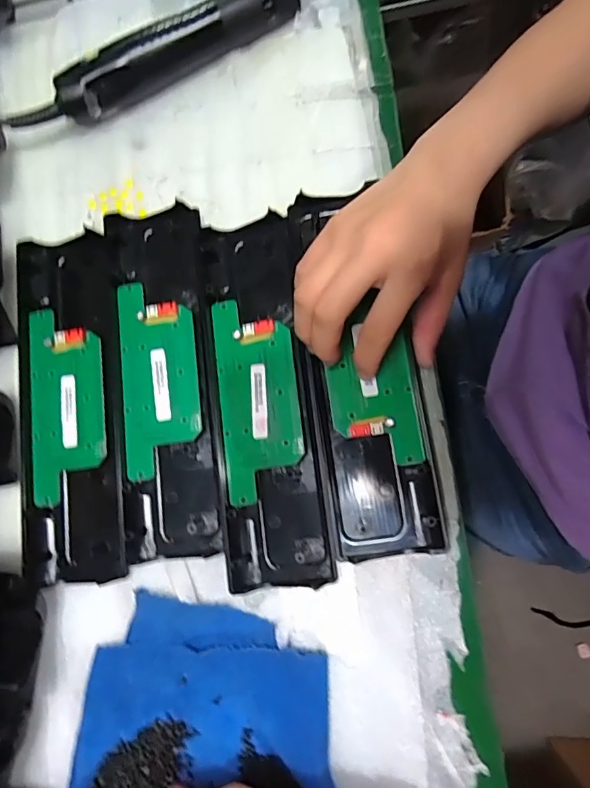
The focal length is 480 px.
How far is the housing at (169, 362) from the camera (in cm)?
33.6
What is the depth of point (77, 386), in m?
0.333
